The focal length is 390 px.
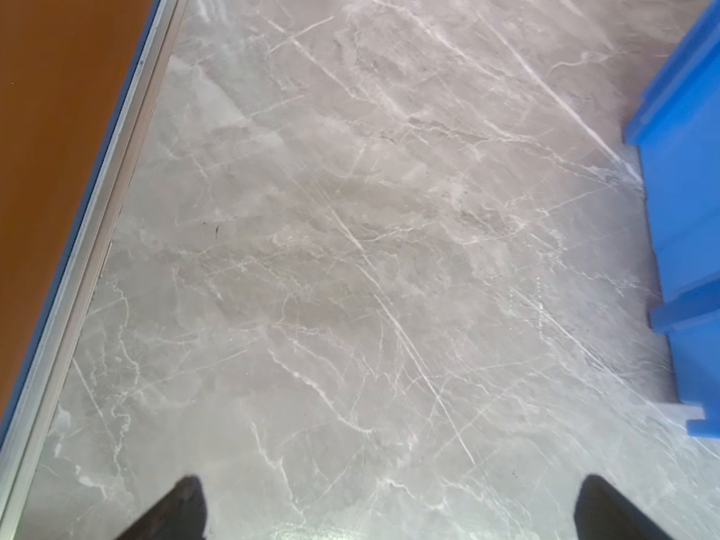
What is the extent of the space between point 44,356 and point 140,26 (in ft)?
1.012

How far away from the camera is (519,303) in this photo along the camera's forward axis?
25.7cm

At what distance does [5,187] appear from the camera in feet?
0.998

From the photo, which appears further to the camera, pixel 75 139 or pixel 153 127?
pixel 75 139

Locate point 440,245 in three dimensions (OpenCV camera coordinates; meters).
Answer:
(0.059, -0.016, 0.276)

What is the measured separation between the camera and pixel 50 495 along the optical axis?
253 millimetres

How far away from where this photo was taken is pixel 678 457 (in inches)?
8.64

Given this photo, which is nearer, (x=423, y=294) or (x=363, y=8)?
(x=423, y=294)

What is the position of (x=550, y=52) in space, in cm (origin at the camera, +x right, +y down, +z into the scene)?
(16.2, -17.2, 31.7)

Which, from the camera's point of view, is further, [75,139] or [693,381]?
[75,139]

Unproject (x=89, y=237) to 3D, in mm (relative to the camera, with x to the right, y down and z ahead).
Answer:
(-205, -23, 319)

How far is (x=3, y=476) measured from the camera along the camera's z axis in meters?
0.272

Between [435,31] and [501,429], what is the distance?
30.6 centimetres

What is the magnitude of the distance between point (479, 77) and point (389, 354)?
0.225 metres

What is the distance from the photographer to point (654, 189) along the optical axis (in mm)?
257

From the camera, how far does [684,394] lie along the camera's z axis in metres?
0.220

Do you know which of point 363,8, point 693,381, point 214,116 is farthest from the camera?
point 363,8

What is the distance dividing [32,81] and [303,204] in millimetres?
221

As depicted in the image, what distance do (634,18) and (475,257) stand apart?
10.11 inches

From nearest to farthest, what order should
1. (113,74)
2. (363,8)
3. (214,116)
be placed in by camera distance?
(214,116), (363,8), (113,74)

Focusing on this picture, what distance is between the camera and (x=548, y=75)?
0.310 meters

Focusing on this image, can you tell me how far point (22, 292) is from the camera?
317mm

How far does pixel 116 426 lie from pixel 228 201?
15.9cm
